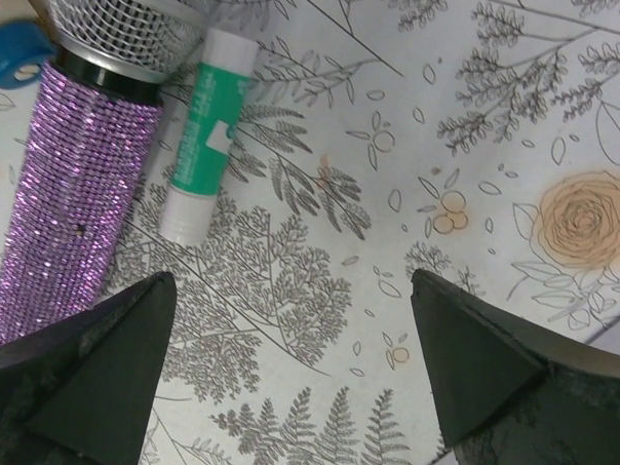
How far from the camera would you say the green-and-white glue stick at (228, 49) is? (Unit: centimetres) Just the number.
16
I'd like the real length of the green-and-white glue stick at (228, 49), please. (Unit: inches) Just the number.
3
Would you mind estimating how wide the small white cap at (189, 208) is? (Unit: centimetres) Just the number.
2
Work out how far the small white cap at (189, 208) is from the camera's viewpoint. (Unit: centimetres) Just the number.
17
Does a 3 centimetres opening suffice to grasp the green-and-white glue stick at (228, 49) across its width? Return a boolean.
True
